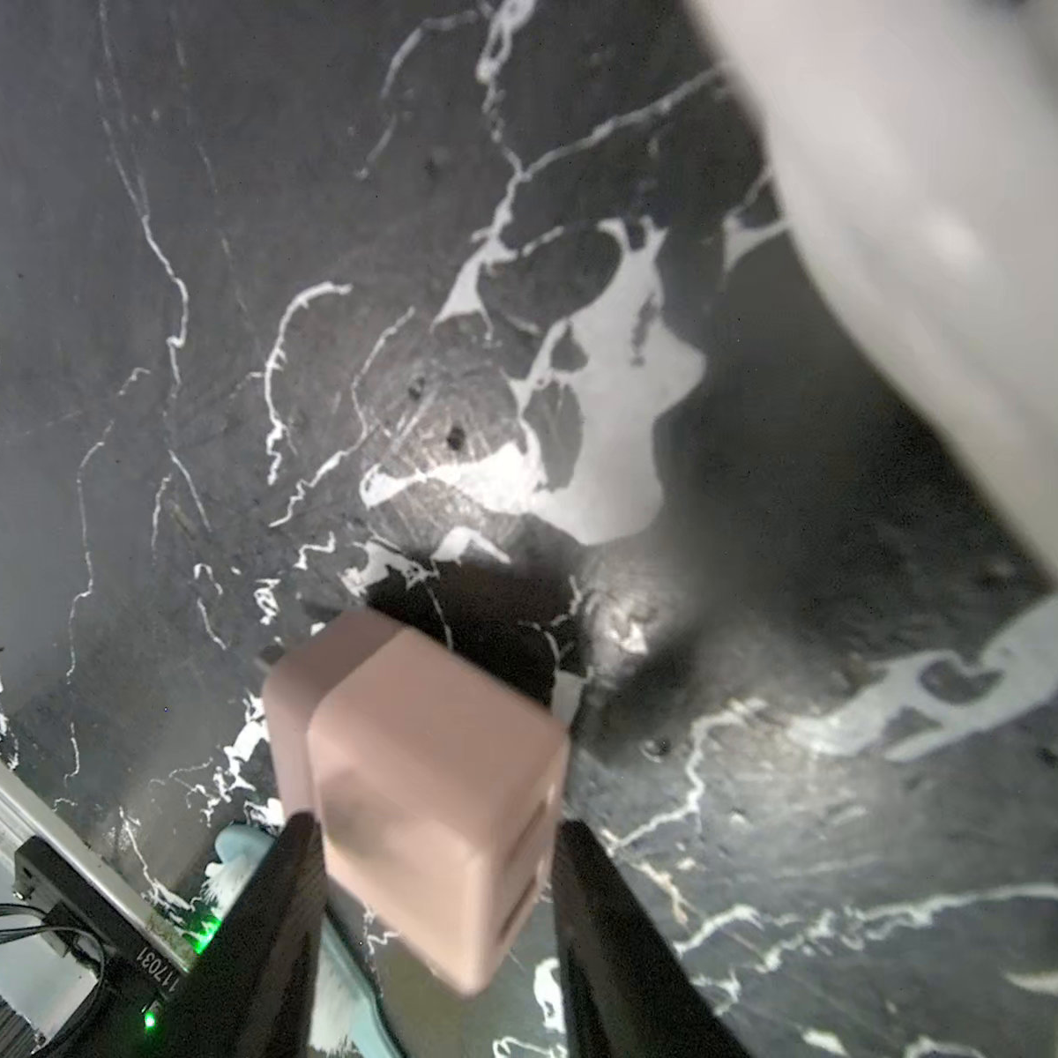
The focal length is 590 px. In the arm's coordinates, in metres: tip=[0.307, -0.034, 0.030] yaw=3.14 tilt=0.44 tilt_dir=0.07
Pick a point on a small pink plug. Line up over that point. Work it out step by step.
Small pink plug: at (420, 787)
Going straight down, the gripper lands at: (495, 742)
Offset right in the picture ~ -0.001 m
Offset up in the picture ~ 0.021 m, after correcting for the viewing angle (in raw pixels, the point is below the landing spot)
Picture right, in the arm's axes = (cos(yaw), sin(yaw)) = (cos(3.14), sin(3.14)) = (-1.000, 0.002)
Picture up, in the arm's axes = (-sin(yaw), cos(yaw)) = (-0.002, -1.000)
Move = offset right * picture right + offset up * picture up = -0.001 * (-1.000, 0.002) + 0.021 * (-0.002, -1.000) = (0.001, -0.021) m
Goal = tip + move = (0.307, -0.034) + (0.001, -0.021) = (0.308, -0.055) m
Distance to move = sqrt(0.001**2 + (-0.021)**2) = 0.021 m
Lined up before the move (within 0.02 m)? 0.021 >= 0.02, so no
